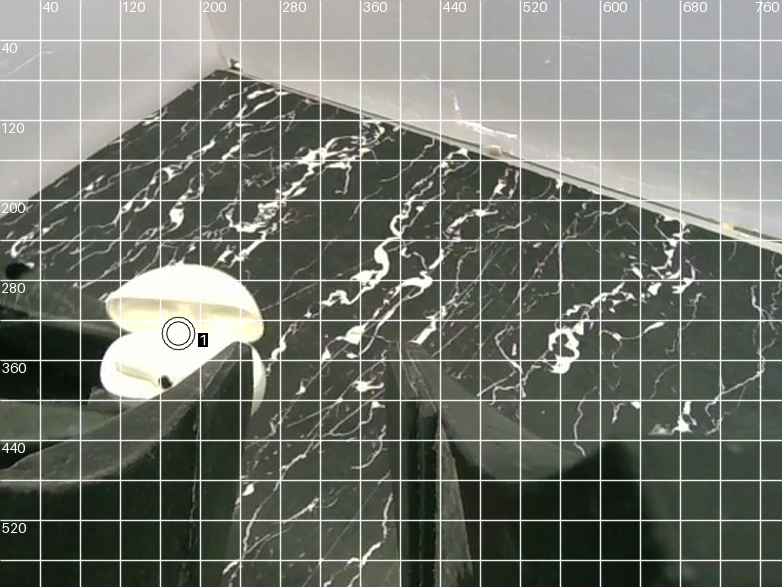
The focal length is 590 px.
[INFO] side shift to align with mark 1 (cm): left by 4.4
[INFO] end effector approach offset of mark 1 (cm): 2.1
